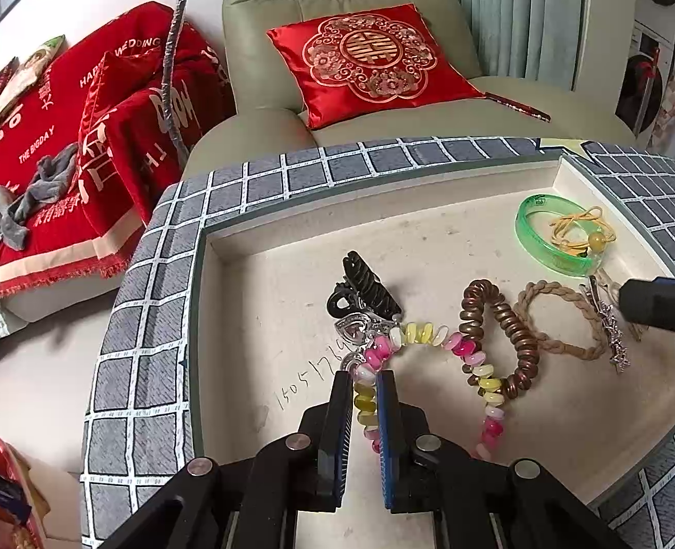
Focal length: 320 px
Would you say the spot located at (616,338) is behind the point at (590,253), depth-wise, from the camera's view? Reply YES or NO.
NO
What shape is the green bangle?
The green bangle is a round ring.
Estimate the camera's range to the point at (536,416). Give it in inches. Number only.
4.6
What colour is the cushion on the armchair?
The cushion is red with gold decoration.
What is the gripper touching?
A colourful beaded bracelet
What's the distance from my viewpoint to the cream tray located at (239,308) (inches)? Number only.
7.3
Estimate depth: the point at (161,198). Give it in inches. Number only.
12.1
